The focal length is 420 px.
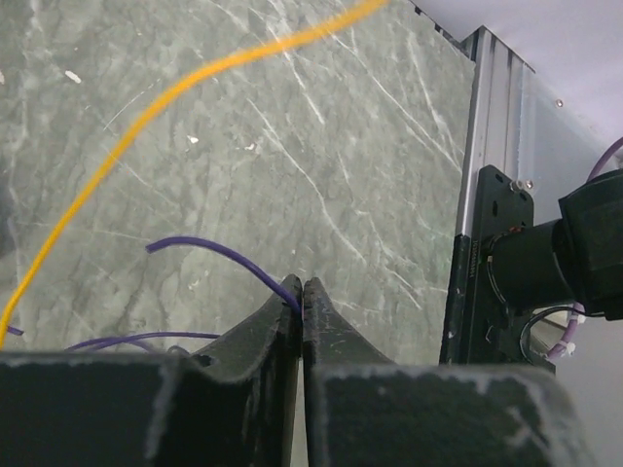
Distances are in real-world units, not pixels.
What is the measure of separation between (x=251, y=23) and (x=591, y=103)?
447 mm

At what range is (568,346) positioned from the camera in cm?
36.7

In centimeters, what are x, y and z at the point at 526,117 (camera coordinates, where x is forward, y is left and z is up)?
(45.5, -23.6, 12.8)

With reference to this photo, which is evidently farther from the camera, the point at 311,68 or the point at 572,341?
the point at 572,341

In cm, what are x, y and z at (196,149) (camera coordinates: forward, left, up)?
(24.6, 6.7, 4.9)

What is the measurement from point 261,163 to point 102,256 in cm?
10.8

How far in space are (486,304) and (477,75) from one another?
0.25 m

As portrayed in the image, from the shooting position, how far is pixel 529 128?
1.479ft

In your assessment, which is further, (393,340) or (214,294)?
(393,340)

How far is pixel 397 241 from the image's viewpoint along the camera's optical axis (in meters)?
0.31

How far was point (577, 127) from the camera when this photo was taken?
517 mm

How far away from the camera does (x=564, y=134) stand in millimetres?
491

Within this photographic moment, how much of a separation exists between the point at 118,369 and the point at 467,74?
1.519 ft

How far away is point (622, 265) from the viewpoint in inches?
9.11

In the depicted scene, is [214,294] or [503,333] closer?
[214,294]

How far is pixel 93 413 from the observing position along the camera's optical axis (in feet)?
0.10

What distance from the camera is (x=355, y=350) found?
83 millimetres
